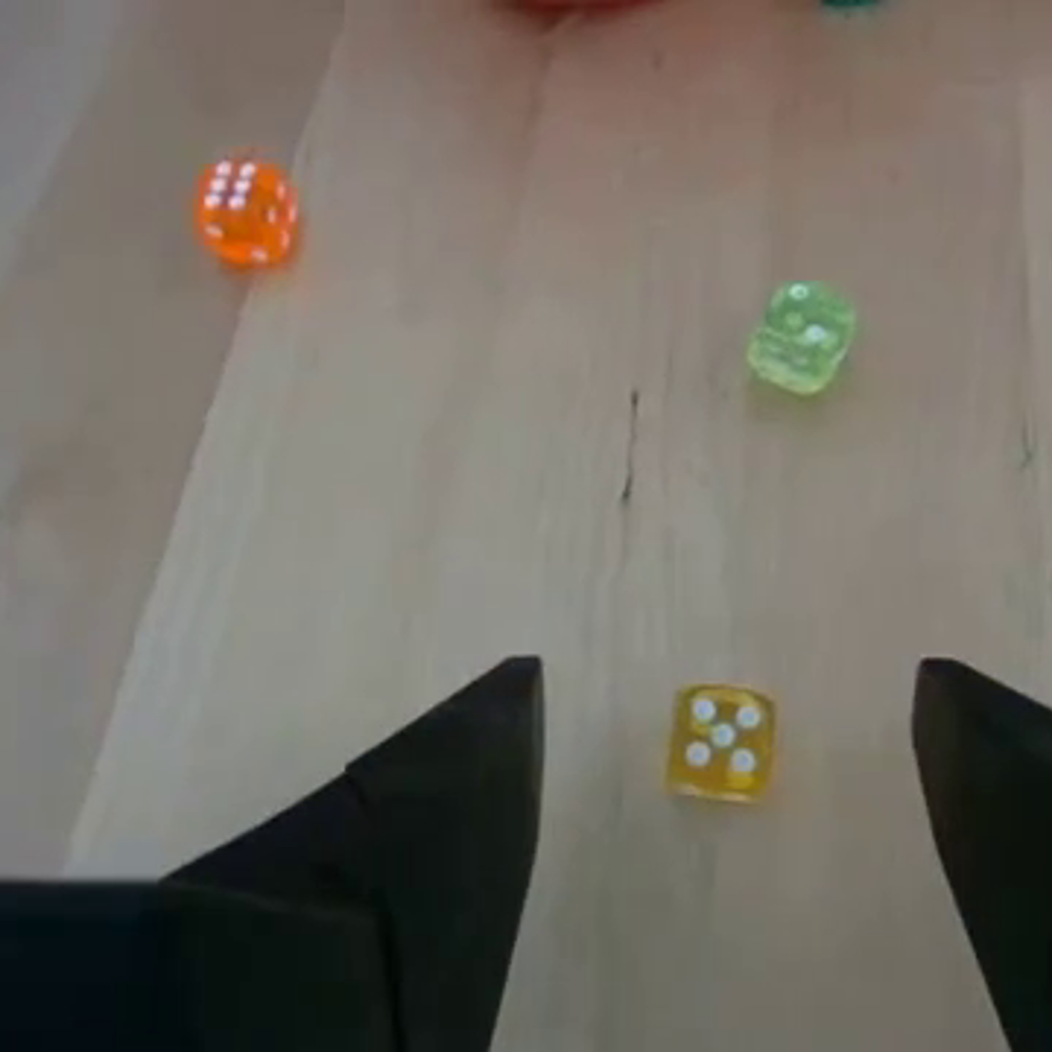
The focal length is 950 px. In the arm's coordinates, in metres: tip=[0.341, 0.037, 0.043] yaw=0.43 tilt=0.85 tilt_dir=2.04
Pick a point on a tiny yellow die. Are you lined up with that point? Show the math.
Tiny yellow die: pixel (720, 740)
Going straight down, the gripper lands at: (712, 781)
Error right in the picture ≈ 0.002 m
Error up in the picture ≈ 0.006 m
Picture right, in the arm's axes = (cos(yaw), sin(yaw)) = (cos(0.43), sin(0.43)) = (0.909, 0.417)
Picture up, in the arm's axes = (-sin(yaw), cos(yaw)) = (-0.417, 0.909)
Move = error right × picture right + error up × picture up = 0.002 × (0.909, 0.417) + 0.006 × (-0.417, 0.909) = (-0.001, 0.006) m
Target = tip + move = (0.341, 0.037) + (-0.001, 0.006) = (0.340, 0.043) m
Length of the move = √((-0.001)² + 0.006²) = 0.006 m
Lined up (within 0.02 m)? 0.006 < 0.02, so yes
